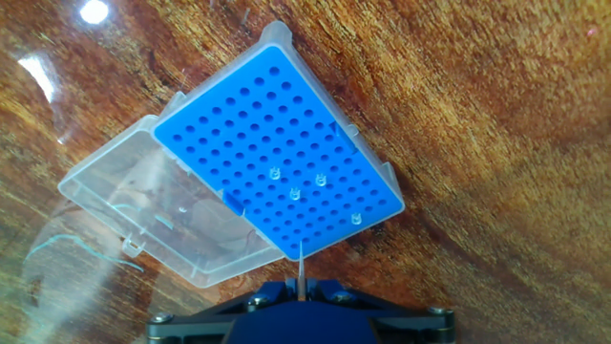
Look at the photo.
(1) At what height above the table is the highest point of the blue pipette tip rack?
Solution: 4 centimeters
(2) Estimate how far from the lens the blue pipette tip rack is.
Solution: 22 centimeters
